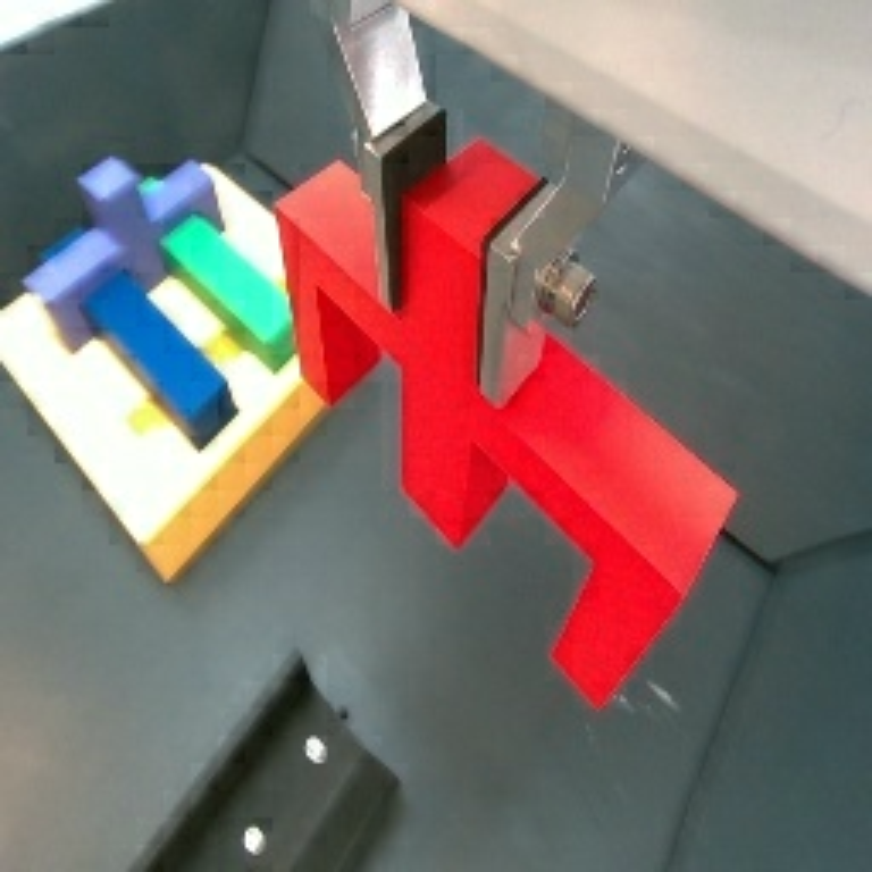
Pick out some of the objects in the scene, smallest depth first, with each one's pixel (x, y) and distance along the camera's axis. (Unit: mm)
- yellow board: [172, 495], 367 mm
- purple block: [110, 192], 395 mm
- purple block: [69, 277], 398 mm
- blue block: [120, 311], 406 mm
- green block: [253, 308], 411 mm
- blue block: [73, 236], 445 mm
- purple block: [185, 192], 447 mm

